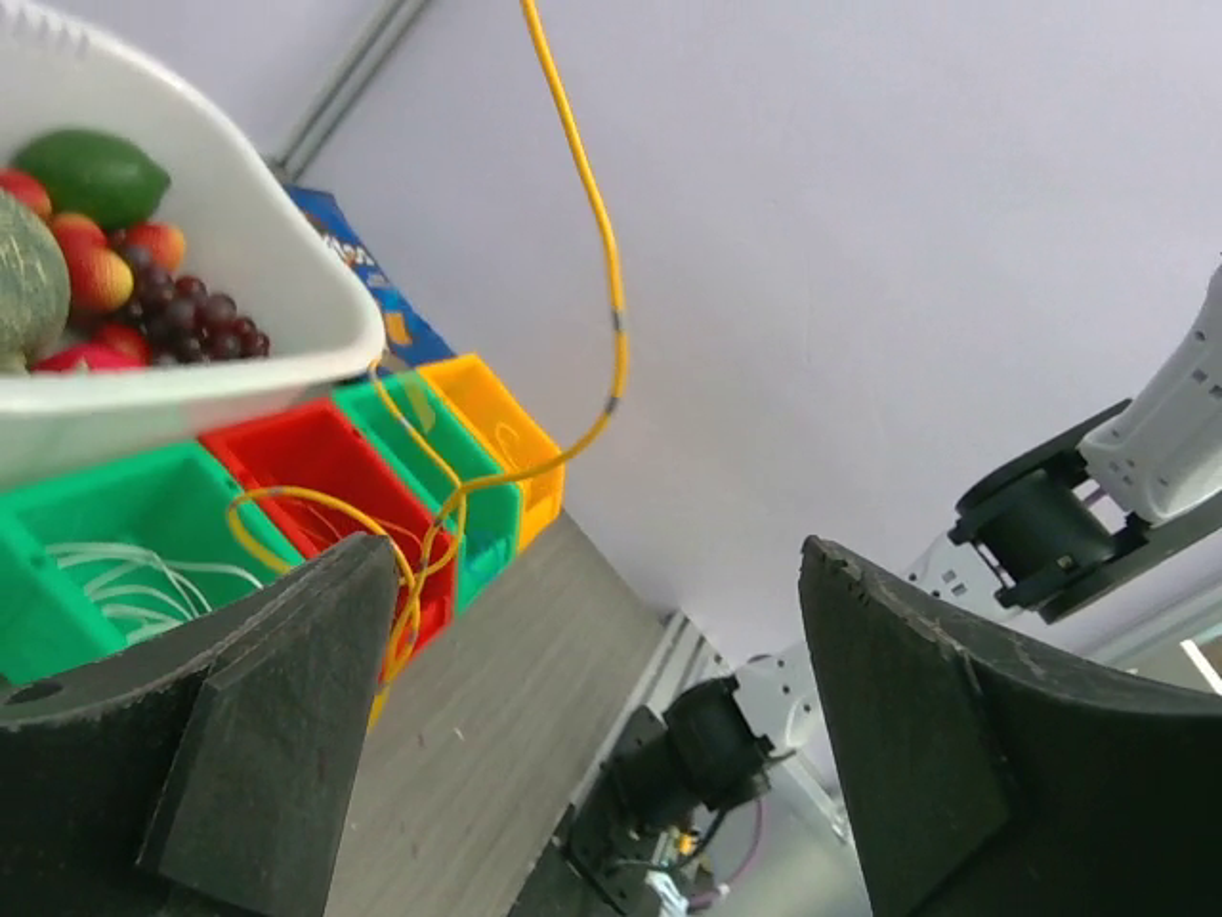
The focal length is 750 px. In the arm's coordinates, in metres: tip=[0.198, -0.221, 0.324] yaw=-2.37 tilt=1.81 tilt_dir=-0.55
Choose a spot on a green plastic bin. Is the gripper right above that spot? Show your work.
Green plastic bin: at (77, 507)
Going straight down, the gripper lands: below the image
Gap right in the image ≈ -0.104 m
Gap up in the image ≈ 0.171 m
Image right, in the arm's axes = (cos(yaw), sin(yaw)) = (cos(-2.37), sin(-2.37)) = (-0.717, -0.697)
Image up, in the arm's axes = (-sin(yaw), cos(yaw)) = (0.697, -0.717)
Move = gap right × image right + gap up × image up = -0.104 × (-0.717, -0.697) + 0.171 × (0.697, -0.717) = (0.194, -0.050) m
Goal = tip + move = (0.198, -0.221) + (0.194, -0.050) = (0.392, -0.271) m
Length of the move = √(0.194² + (-0.050)²) = 0.200 m
Lined up (within 0.02 m)? 0.200 ≥ 0.02, so no
